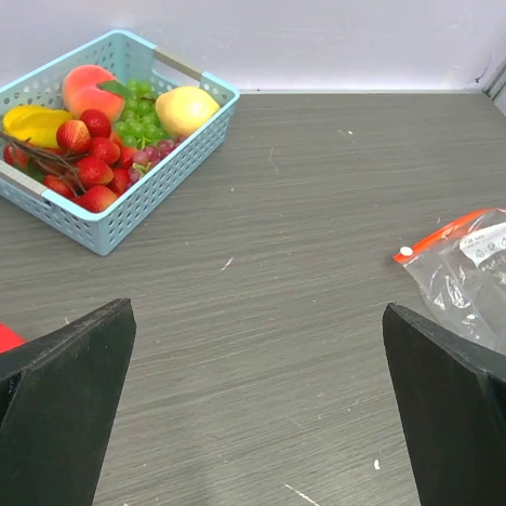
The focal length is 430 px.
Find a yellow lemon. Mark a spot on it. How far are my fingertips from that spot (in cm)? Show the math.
Where the fingertips would meet: at (258, 310), depth: about 14.9 cm
Yellow lemon: at (185, 108), depth: about 54.5 cm
Ahead = object depth - fingertip depth = 54.5 - 14.9 = 39.6 cm
Right of the fingertips: about -10.0 cm
Down from the fingertips: about -21.4 cm
Distance = sqrt(ahead^2 + right^2 + down^2) = sqrt(39.6^2 + (-10.0)^2 + (-21.4)^2) = 46.1 cm
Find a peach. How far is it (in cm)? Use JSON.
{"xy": [91, 90], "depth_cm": 52.3}
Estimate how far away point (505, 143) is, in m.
0.809
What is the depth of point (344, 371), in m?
0.469
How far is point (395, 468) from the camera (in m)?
0.422
